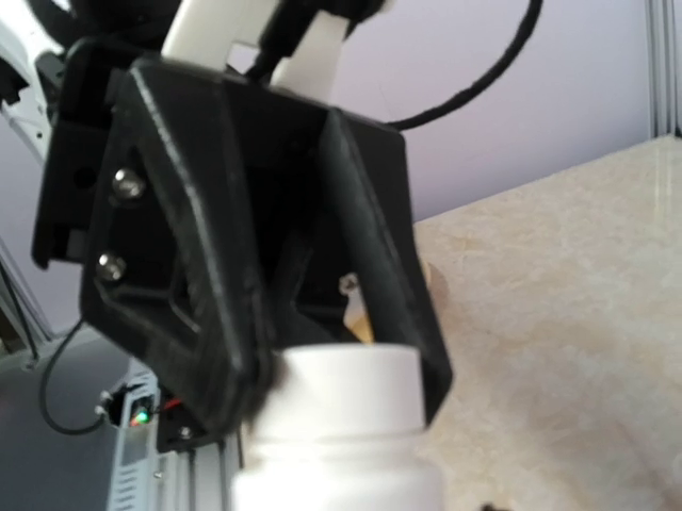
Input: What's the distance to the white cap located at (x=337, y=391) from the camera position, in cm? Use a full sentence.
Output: From the viewpoint of this photo, the white cap located at (x=337, y=391) is 6.9 cm away.
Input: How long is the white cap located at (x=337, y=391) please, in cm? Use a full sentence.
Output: The estimated length of the white cap located at (x=337, y=391) is 2.2 cm.
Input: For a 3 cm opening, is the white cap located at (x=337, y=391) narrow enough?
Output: yes
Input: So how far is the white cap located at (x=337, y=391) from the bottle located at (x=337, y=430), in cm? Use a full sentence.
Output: The bottle located at (x=337, y=430) lies at a distance from the white cap located at (x=337, y=391) of about 0.5 cm.
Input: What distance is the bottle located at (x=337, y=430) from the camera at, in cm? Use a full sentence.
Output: The bottle located at (x=337, y=430) has a depth from the camera of 6.8 cm.
